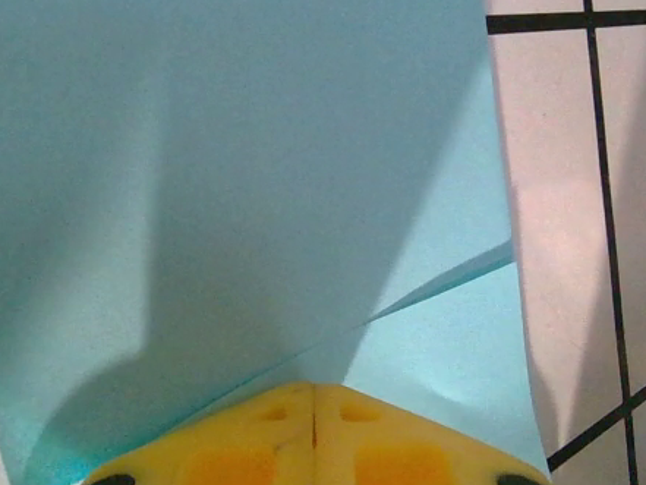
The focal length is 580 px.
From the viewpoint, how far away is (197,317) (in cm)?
8.5

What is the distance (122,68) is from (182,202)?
0.02m

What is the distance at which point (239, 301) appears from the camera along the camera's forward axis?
8.9cm

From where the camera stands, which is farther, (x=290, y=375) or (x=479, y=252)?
(x=479, y=252)

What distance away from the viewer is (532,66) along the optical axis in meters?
0.13

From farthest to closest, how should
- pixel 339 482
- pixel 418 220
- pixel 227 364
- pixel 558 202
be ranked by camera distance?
1. pixel 558 202
2. pixel 418 220
3. pixel 227 364
4. pixel 339 482

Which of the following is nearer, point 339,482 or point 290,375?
point 339,482

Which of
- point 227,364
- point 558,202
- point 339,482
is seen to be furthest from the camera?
point 558,202

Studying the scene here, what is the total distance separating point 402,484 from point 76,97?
65 mm

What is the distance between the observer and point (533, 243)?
5.17 inches

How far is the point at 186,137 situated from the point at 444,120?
0.05m

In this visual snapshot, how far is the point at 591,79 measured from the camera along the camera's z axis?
5.54 inches

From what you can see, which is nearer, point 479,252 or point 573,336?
point 479,252

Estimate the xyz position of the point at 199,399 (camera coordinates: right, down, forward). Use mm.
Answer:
(-18, 23, 87)

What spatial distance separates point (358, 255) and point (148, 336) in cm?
3.9

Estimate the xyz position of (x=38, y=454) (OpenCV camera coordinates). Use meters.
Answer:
(-0.036, 0.027, 0.074)

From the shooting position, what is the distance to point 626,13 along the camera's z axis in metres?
0.15

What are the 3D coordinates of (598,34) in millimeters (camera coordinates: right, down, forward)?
(68, -51, 142)

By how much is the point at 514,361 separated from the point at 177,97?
0.09 meters

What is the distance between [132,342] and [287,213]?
1.21 inches

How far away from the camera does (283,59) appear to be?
9.1 cm

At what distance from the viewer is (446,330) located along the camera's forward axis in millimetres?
117

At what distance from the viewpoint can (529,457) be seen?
13.5 cm
